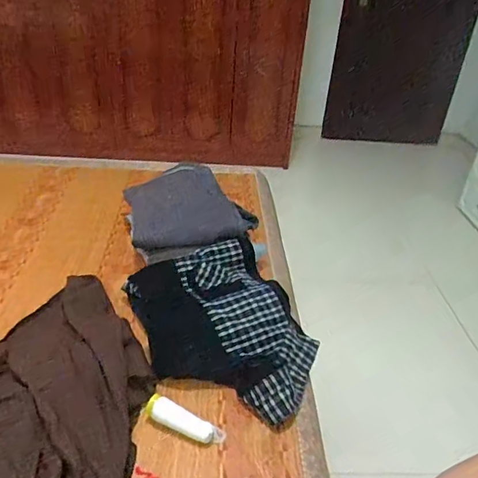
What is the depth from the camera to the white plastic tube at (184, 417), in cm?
77.8
